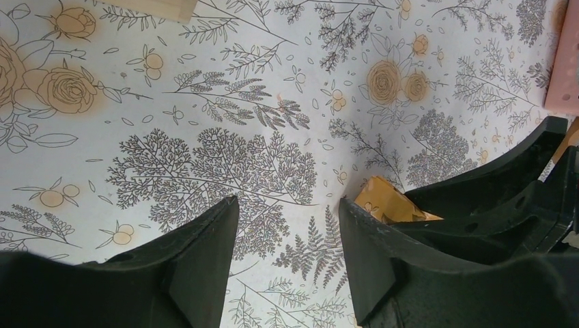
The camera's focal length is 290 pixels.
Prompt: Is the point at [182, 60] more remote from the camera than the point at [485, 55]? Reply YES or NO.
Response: NO.

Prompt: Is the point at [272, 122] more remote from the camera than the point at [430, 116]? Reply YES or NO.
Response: NO.

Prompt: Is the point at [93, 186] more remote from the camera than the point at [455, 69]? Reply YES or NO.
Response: NO.

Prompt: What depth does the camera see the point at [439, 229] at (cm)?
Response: Around 19.0 centimetres.

